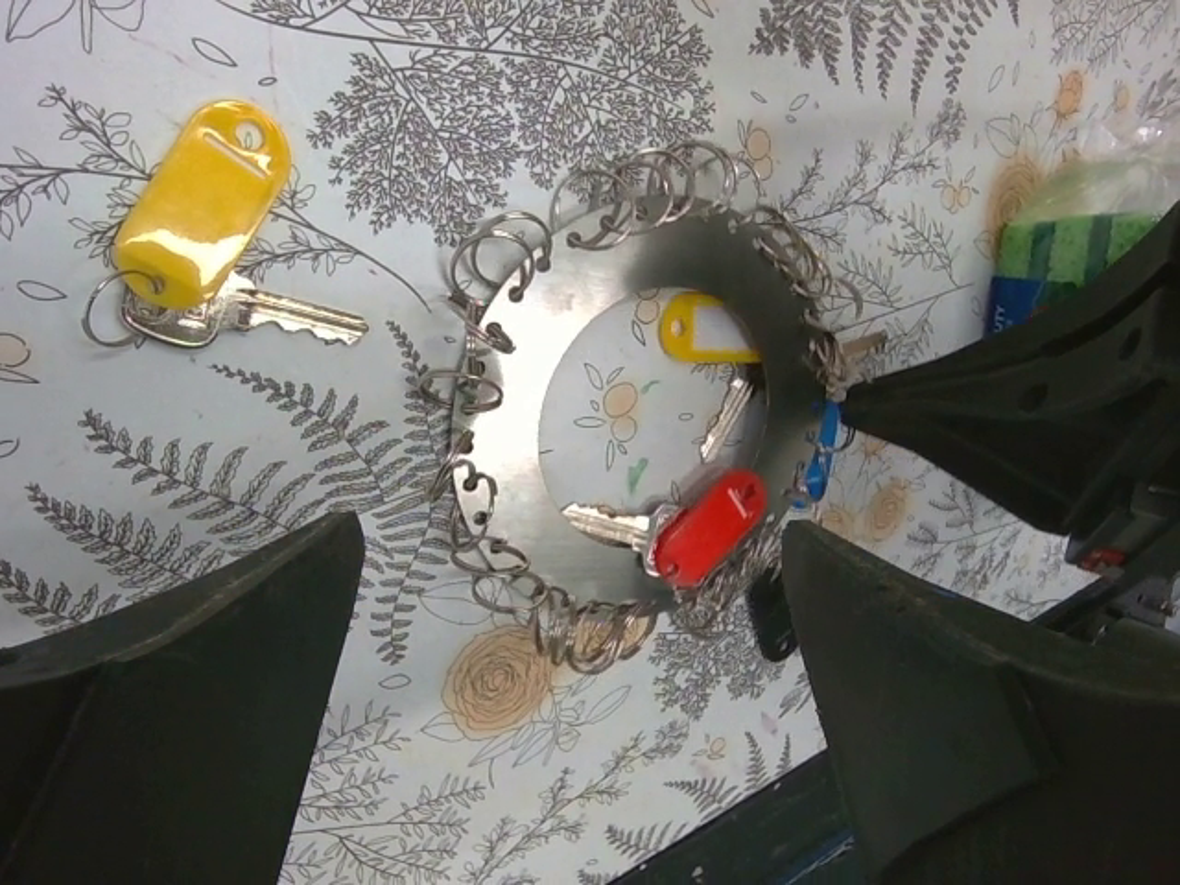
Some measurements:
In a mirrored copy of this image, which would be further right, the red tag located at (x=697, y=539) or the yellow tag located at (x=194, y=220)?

the yellow tag

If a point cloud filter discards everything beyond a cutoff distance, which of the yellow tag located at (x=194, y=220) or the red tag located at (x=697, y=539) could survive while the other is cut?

the yellow tag

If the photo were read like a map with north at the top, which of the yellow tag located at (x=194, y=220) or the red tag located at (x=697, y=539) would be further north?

the yellow tag

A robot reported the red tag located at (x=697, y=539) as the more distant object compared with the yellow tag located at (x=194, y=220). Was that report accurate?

yes

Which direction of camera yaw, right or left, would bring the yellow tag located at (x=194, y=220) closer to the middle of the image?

left

